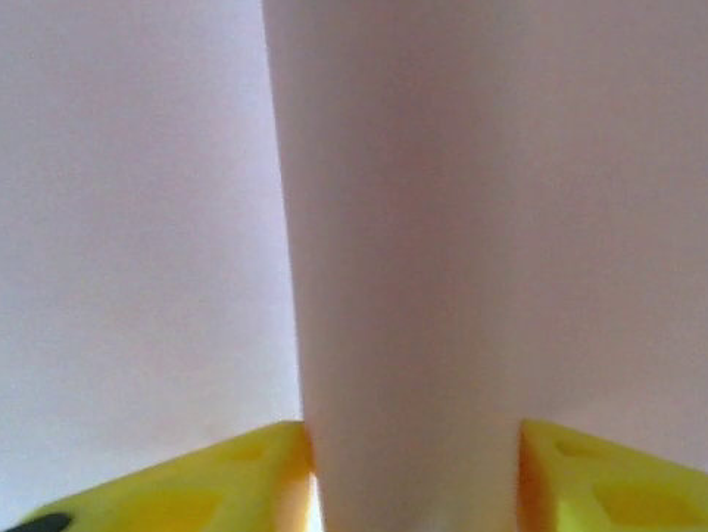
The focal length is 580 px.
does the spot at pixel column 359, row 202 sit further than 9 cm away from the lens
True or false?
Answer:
false
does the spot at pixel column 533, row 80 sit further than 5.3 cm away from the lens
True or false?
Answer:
true
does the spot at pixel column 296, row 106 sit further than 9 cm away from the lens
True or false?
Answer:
false
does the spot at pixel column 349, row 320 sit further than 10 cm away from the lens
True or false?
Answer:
false
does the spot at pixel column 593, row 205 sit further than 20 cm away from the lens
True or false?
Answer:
false
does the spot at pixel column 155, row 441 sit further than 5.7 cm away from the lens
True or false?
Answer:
true
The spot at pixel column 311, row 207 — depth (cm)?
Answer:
approx. 7.3 cm
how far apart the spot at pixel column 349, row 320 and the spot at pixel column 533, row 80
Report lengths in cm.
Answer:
approx. 4.3 cm
